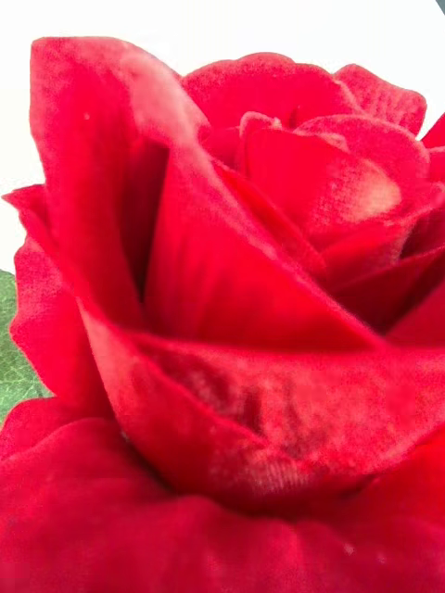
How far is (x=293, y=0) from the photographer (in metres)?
0.241

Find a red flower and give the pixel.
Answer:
(233,324)
